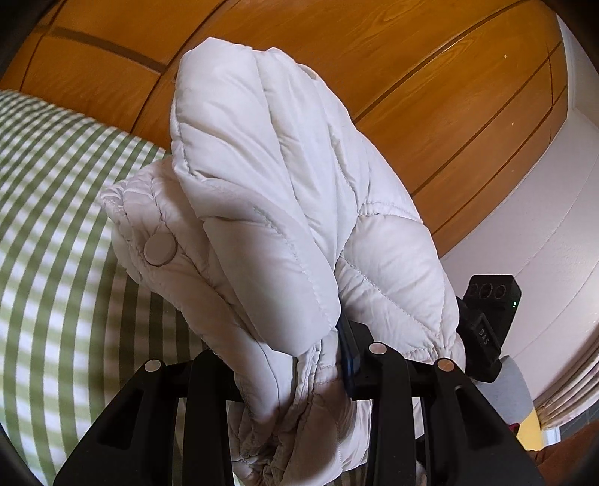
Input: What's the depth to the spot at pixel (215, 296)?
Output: about 2.8 in
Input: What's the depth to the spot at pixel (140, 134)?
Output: about 13.6 in
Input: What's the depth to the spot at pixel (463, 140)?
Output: about 23.9 in
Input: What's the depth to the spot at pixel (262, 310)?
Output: about 2.6 in
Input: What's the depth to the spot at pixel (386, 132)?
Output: about 20.7 in
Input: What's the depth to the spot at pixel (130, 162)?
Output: about 10.6 in
